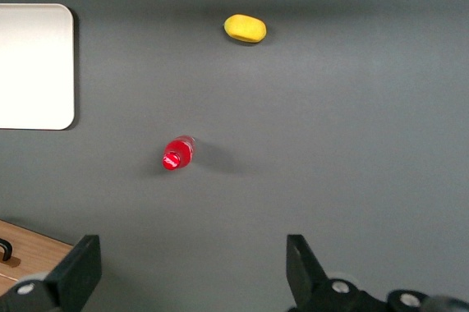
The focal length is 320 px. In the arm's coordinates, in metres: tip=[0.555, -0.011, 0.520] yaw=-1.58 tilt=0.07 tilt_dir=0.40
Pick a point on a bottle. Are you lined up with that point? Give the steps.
Bottle: at (177, 156)
Where the gripper would land: (214, 141)
Offset right in the picture ≈ -0.056 m
Offset up in the picture ≈ -0.008 m
Picture right, in the arm's axes = (cos(yaw), sin(yaw)) = (cos(-1.58), sin(-1.58)) = (-0.009, -1.000)
Picture up, in the arm's axes = (-sin(yaw), cos(yaw)) = (1.000, -0.009)
Move = offset right × picture right + offset up × picture up = -0.056 × (-0.009, -1.000) + (-0.008) × (1.000, -0.009) = (-0.007, 0.056) m
New position = tip + move = (0.555, -0.011) + (-0.007, 0.056) = (0.548, 0.045) m
Distance to move = √((-0.007)² + 0.056²) = 0.056 m
Lined up (within 0.02 m)? 0.056 ≥ 0.02, so no
